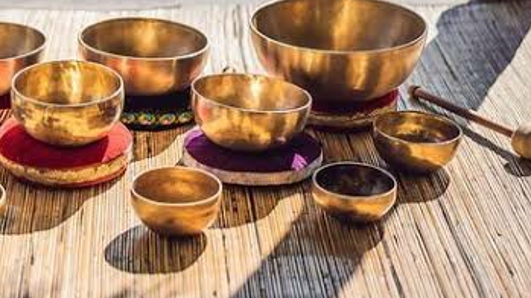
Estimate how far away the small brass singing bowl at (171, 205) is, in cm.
179.6
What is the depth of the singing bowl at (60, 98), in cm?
195.4
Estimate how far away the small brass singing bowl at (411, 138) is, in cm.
198.9
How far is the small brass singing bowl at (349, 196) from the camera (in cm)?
188.0
